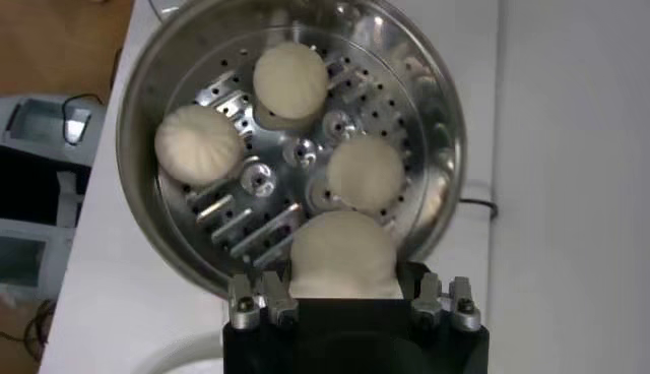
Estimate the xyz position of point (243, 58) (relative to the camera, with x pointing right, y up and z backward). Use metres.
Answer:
(-0.091, 0.141, -0.358)

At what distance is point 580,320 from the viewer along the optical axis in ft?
1.163

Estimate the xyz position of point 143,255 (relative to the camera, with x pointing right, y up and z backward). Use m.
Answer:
(-0.251, -0.088, -0.455)

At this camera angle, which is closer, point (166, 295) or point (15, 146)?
point (166, 295)

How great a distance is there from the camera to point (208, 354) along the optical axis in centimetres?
44.6

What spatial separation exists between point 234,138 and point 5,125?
1011 mm

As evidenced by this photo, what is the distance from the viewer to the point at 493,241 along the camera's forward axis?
52.5 centimetres

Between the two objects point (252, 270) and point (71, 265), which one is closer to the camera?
point (252, 270)

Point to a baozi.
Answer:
[341, 254]

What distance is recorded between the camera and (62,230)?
0.891 metres

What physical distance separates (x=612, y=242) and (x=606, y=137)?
11.4 cm

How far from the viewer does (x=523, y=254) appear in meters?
0.454

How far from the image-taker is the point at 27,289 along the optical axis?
0.886 meters

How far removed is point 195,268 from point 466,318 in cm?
20.3

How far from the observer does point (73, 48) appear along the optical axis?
121.9 centimetres

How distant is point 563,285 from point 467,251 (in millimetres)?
146

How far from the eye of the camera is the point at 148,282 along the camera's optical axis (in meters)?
0.450

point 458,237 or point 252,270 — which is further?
point 458,237
